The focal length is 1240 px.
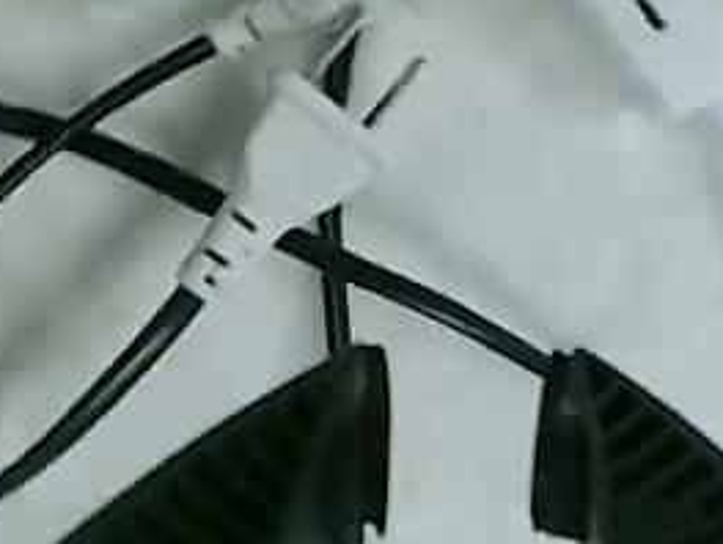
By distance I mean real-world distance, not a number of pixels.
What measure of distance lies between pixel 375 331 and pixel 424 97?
44 mm

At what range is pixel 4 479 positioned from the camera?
0.714 feet

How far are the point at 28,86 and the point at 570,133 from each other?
0.311 feet

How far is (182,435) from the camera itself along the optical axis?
0.231 metres

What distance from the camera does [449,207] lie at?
224 mm

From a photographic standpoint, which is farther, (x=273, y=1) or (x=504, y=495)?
(x=504, y=495)

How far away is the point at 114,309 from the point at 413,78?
2.65 inches

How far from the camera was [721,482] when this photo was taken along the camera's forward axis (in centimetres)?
11.1

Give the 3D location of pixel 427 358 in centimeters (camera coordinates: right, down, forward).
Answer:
(1.2, 1.6, 23.0)

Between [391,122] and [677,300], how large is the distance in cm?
6.3

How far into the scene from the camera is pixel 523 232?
0.226m

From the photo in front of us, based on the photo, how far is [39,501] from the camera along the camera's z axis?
0.762 ft

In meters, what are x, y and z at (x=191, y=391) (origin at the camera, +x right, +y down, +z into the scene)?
(-0.031, 0.022, 0.229)

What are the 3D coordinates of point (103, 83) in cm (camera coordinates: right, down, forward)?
(-4.4, -3.2, 21.6)

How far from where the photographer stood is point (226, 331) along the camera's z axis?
0.746ft

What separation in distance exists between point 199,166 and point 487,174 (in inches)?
2.02

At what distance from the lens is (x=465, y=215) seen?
22.5 centimetres

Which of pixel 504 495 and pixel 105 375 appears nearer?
pixel 105 375

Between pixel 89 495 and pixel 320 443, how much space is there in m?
0.125

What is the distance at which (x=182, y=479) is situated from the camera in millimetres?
113

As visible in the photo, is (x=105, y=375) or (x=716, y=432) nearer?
(x=105, y=375)
